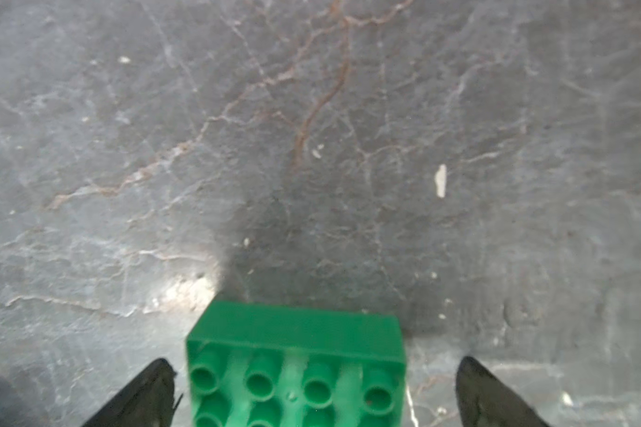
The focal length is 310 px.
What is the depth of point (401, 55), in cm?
8.4
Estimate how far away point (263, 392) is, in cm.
8.7
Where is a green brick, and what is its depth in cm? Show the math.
Position in the image: (298, 375)
Opposite edges: (189, 371), (404, 390)
Span in pixels = √((404 - 189)² + (390 - 371)²) = 216 px
Actual span ≈ 6.0 cm
Distance = focal length × actual span / span in pixels = 310 × 6.0 / 216 = 8.6 cm
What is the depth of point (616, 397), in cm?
10.2
